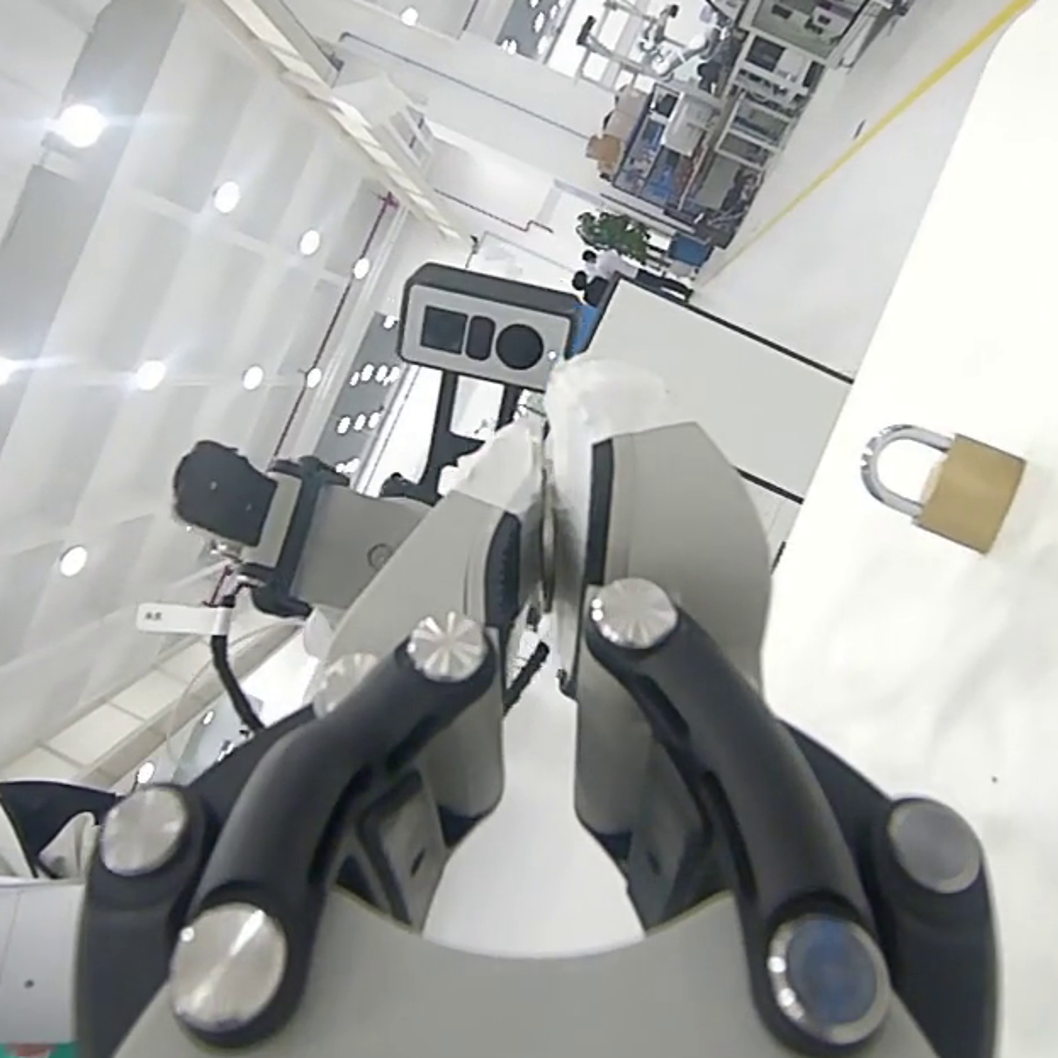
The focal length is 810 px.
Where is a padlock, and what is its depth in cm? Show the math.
Pixel: (972, 486)
Opposite edges: (917, 525), (954, 437)
Apparent span = sqrt((954 - 917)**2 + (525 - 437)**2) = 95 px
Actual span ~ 4.1 cm
Distance = focal length * actual span / apparent span = 810 * 4.1 / 95 = 35.0 cm
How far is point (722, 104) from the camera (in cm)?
571.4
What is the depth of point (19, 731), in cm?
539.3
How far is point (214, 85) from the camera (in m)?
4.722
